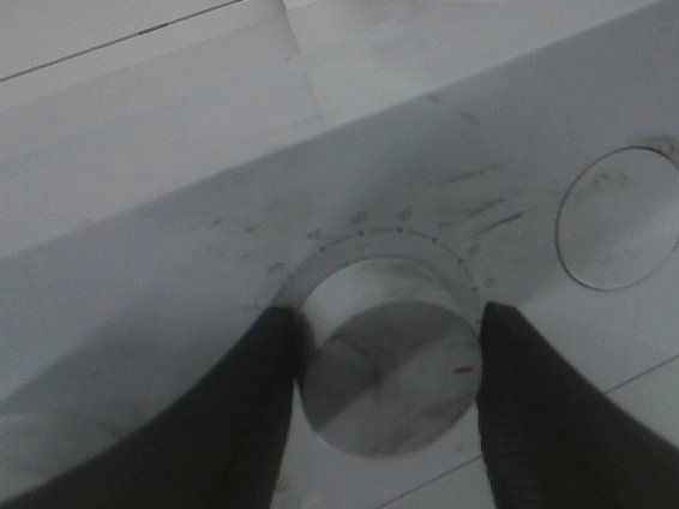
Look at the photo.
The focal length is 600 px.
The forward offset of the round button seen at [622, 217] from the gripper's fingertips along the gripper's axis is 27 mm.
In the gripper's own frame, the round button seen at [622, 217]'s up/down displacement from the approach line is 18 mm up.
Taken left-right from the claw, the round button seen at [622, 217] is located 56 mm right.
